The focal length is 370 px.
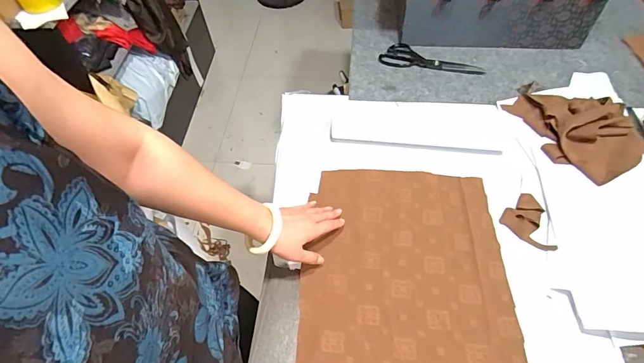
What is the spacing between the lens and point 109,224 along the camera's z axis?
0.675 feet

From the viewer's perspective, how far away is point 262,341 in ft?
1.955

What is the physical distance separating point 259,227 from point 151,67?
49.62 inches

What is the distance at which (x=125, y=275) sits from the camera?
0.674 ft

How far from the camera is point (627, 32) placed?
1059 mm

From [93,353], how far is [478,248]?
2.059ft

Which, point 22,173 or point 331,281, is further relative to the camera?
point 331,281

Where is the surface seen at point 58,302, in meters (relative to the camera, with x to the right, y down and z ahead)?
(-0.119, 0.055, 0.168)

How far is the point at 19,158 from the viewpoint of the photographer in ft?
0.561

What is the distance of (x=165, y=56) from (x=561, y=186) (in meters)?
1.478

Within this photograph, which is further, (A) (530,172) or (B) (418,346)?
(A) (530,172)

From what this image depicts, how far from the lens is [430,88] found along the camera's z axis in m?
0.901

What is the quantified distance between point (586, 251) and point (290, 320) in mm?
518

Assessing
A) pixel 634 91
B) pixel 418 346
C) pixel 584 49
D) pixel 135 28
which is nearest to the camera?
pixel 418 346

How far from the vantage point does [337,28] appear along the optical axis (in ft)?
7.462

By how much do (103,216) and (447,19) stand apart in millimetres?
942

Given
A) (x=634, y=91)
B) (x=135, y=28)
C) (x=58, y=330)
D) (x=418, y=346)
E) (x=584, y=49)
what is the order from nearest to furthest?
(x=58, y=330) → (x=418, y=346) → (x=634, y=91) → (x=584, y=49) → (x=135, y=28)

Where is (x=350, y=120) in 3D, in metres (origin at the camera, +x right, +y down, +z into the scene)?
(0.064, -0.138, 0.850)

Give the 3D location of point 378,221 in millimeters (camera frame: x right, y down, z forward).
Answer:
(108, 76, 709)

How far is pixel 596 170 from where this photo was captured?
2.362 ft

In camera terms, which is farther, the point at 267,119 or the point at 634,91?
the point at 267,119

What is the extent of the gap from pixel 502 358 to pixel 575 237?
0.260 meters

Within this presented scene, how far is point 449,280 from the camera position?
637mm
